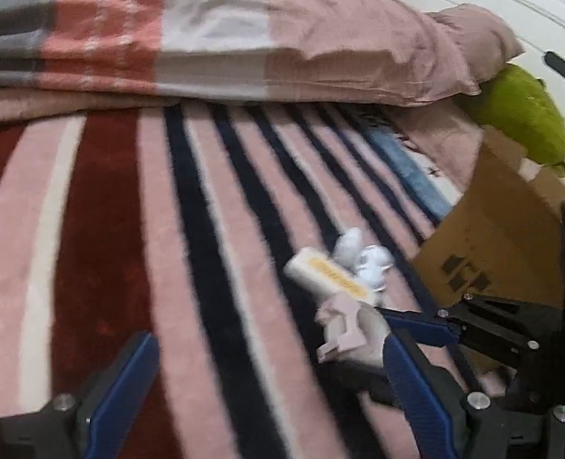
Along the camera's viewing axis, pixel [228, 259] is 275 mm out.
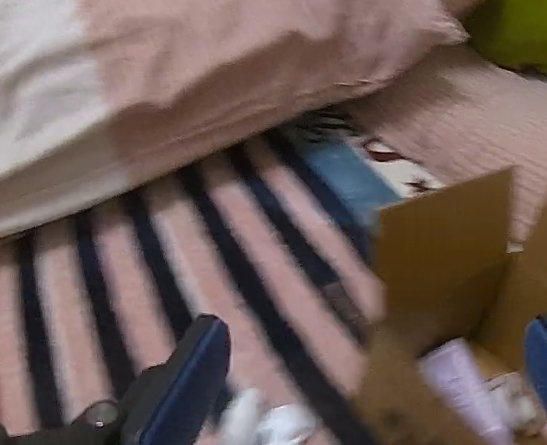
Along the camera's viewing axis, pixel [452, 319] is 327 mm out.
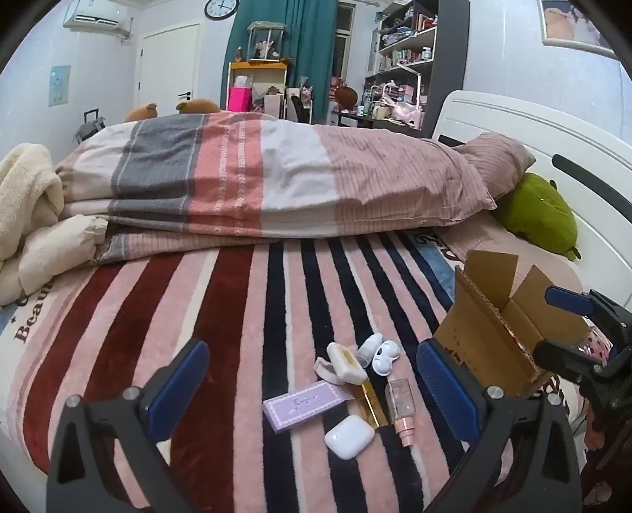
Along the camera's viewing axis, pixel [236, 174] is 500 mm out.
